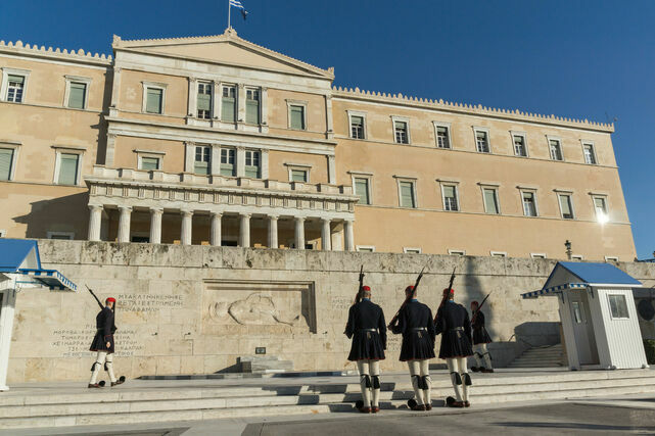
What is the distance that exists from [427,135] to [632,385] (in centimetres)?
2896

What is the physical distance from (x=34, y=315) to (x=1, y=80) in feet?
72.7

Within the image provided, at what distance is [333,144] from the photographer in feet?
111

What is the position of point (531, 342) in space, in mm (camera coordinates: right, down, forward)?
(7223, 4406, 17438)

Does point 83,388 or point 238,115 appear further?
point 238,115

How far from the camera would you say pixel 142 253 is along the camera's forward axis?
48.3ft

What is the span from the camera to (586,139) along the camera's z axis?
42.6 meters

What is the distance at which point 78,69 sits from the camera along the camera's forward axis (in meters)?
30.7

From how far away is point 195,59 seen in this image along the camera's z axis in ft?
107

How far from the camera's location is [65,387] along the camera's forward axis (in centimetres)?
1048

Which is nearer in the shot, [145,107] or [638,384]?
[638,384]

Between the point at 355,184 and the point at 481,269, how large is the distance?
56.3 feet

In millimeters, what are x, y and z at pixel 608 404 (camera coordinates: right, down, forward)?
(4552, 3029, 7992)

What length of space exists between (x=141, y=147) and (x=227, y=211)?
7.14m

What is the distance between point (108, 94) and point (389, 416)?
29.6m

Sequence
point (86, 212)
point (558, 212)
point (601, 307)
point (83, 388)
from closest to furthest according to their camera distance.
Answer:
point (83, 388) → point (601, 307) → point (86, 212) → point (558, 212)

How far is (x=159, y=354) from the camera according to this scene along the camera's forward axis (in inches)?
542

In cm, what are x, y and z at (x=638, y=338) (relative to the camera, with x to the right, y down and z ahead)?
(840, 326, 1334)

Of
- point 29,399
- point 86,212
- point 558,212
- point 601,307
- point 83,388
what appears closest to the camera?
point 29,399

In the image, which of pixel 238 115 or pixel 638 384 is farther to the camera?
pixel 238 115

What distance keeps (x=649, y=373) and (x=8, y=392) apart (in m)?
13.7

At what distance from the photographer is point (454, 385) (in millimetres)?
8266

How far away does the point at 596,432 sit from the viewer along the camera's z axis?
5504 mm
